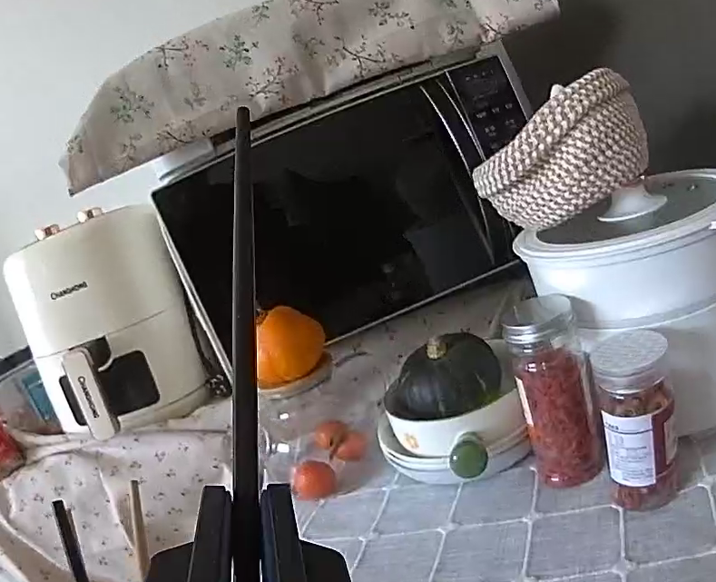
> From the camera, how far is pixel (192,385)?
(a) 1716mm
(b) 704mm
(c) 1099mm
(d) 2679mm
b
> I'd like the distance from the camera to pixel (594,234).
(a) 1150mm
(b) 702mm
(c) 428mm
c
> When you look at this photo, can you tell me which of the two, pixel (282,31) or pixel (573,386), is positioned farther away from the camera that took it?
(a) pixel (282,31)
(b) pixel (573,386)
a
> How much distance separates the camera from pixel (669,361)?
(a) 84mm
(b) 40mm
(c) 177mm
(d) 373mm
d
> How far is pixel (446,360) from me, looking through this camera?
(a) 789mm
(b) 505mm
b
> Depth to pixel (574,128), please.
(a) 407mm
(b) 187mm
(c) 86mm
(d) 886mm
a
